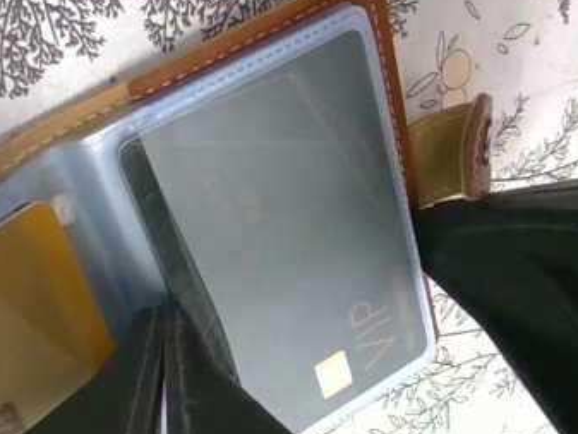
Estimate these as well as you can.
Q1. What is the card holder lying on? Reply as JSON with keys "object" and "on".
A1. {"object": "card holder", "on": "white surface with a plant pattern"}

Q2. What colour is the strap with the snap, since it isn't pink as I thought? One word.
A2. Brown

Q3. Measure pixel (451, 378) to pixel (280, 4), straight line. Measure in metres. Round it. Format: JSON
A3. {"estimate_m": 0.12}

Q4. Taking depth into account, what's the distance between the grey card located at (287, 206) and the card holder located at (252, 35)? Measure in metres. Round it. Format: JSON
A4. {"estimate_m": 0.03}

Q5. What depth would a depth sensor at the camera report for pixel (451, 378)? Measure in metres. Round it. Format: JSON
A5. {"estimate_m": 0.22}

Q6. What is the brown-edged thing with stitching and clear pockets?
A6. It is a card holder.

